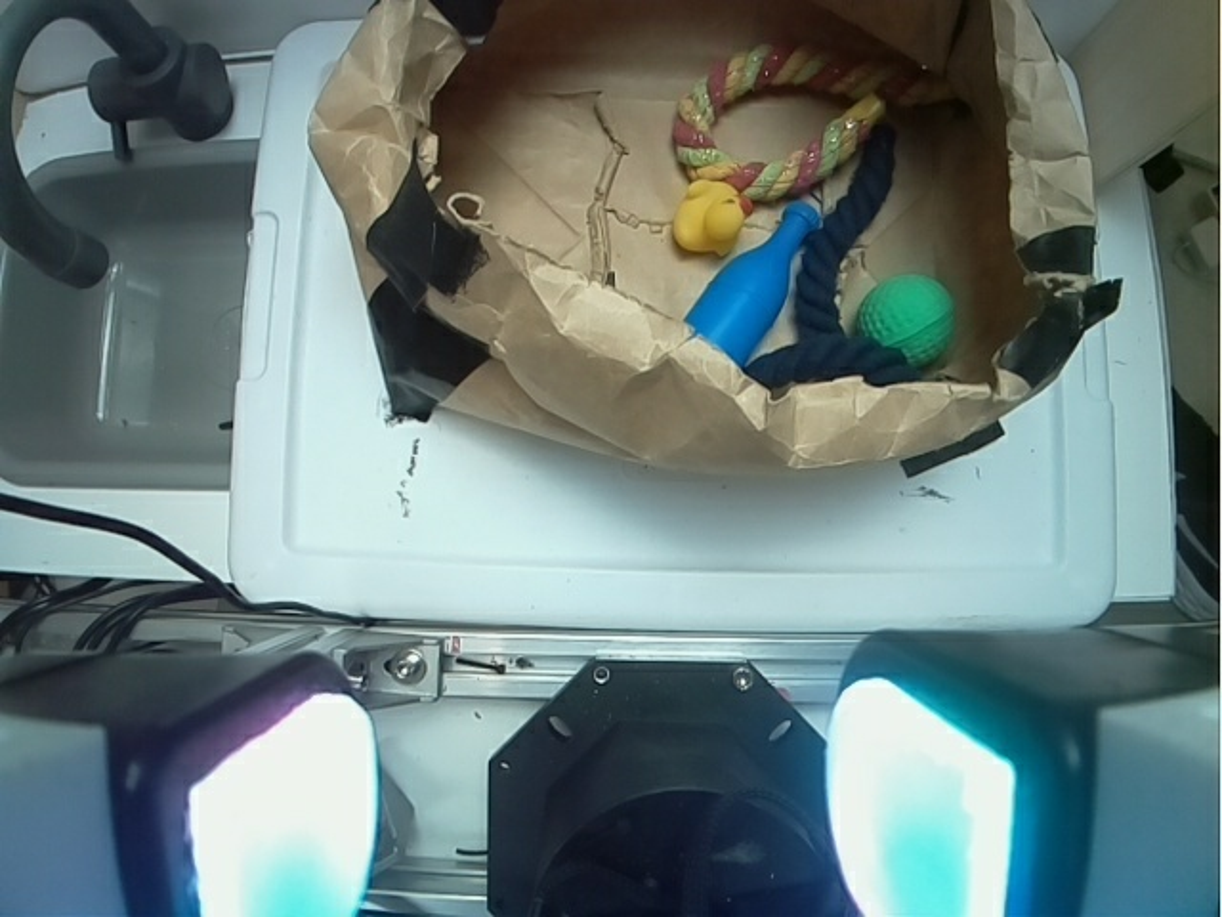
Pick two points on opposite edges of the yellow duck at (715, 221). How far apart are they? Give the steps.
Physical size ≈ 2.8 cm
Edge pixels: (682, 205), (737, 232)
Size in pixels = √((737 - 682)² + (232 - 205)²) = 61 px
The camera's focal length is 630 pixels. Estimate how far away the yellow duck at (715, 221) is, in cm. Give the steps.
Depth = focal length · physical size / size in pixels = 630 · 2.8 / 61 = 28.9 cm
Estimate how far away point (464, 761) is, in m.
0.28
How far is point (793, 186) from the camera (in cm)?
28.1
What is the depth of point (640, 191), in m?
0.30
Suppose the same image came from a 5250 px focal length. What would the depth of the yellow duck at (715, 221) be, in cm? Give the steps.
Depth = focal length · physical size / size in pixels = 5250 · 2.8 / 61 = 241.0 cm
